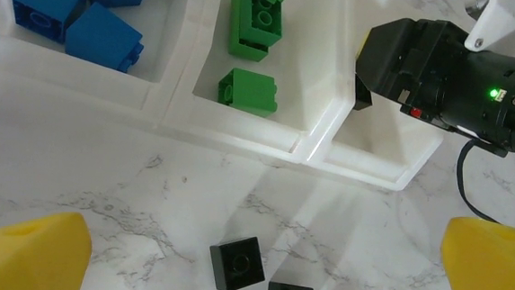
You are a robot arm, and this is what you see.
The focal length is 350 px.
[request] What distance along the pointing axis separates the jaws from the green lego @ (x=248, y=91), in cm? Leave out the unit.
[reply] 19.1
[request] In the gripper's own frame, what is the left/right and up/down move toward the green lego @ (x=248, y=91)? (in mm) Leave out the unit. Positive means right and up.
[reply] [-15, -44]
